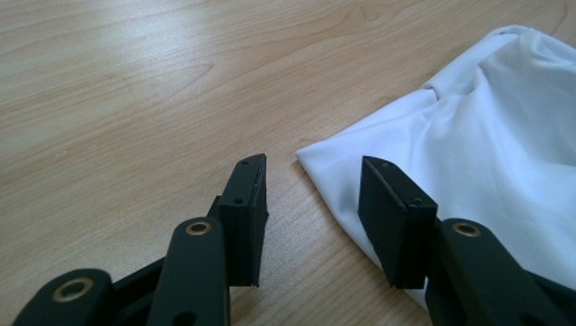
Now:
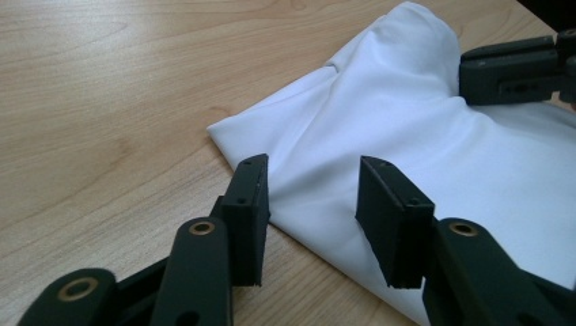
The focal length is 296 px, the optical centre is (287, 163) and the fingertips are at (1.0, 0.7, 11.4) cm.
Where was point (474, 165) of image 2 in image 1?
out of view
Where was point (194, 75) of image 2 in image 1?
[279, 107]
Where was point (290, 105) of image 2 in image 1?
[380, 130]
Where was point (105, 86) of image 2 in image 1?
[201, 129]
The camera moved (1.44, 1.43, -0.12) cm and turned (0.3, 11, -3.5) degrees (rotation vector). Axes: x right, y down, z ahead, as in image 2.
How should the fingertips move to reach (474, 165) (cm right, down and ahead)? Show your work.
Same point in image 1: out of view, so can't triangulate
Estimated depth ≈ 12.4 cm
Right of the camera = (x - centre x) × depth / focal length = (474 - 287) × 12.4 / 296 = 7.8 cm
Down from the camera = (y - centre y) × depth / focal length = (165 - 163) × 12.4 / 296 = 0.1 cm
Offset = (right, down, depth) - fingertips = (7.8, 0.1, 12.4) - (1.0, 0.7, 11.4) = (6.8, -0.6, 1.0) cm
Between the fingers? no
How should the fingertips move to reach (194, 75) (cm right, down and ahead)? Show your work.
Same point in image 1: (279, 107)
Lens distortion: small
With the camera's turn undone = (279, 107) rotated by (-0.3, -11, 3.5) degrees = (225, 105)
Shift in x = 225 - 194 = 31 px
Pixels from centre = 225 - 287 = -62 px
Depth = (focal length × move right - pixels from centre × move ahead) / shift = (296 × 1.44 - (-62) × (-0.12)) / 31 = (426.24 - 7.44) / 31 = 418.8 / 31 = 13.5 cm
Right of the camera = (x - centre x) × depth / focal length = (194 - 287) × 13.5 / 296 = -4.2 cm
Down from the camera = (y - centre y) × depth / focal length = (75 - 163) × 13.5 / 296 = -4.0 cm
Offset = (right, down, depth) - fingertips = (-4.2, -4.0, 13.5) - (1.0, 0.7, 11.4) = (-5.2, -4.7, 2.1) cm
Between the fingers? no
